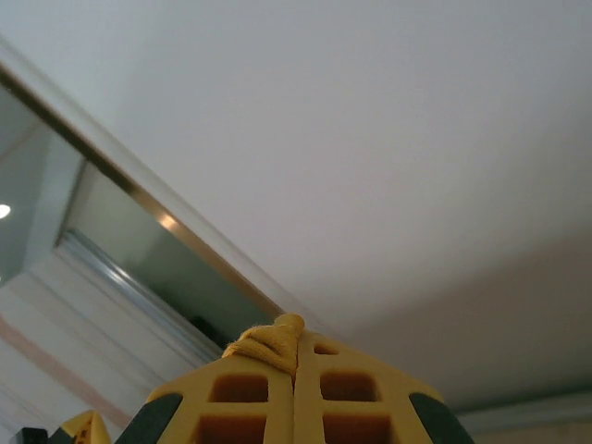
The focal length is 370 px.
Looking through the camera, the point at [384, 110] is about 53.6 cm away.
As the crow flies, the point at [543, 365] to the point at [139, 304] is 92.2 cm.
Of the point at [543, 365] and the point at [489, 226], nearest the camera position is the point at [489, 226].
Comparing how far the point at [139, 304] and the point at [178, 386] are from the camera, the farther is the point at [139, 304].
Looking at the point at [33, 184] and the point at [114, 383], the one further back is the point at [33, 184].
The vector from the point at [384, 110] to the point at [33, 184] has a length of 299.6 cm.
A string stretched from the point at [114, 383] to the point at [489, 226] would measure 85.2 cm.
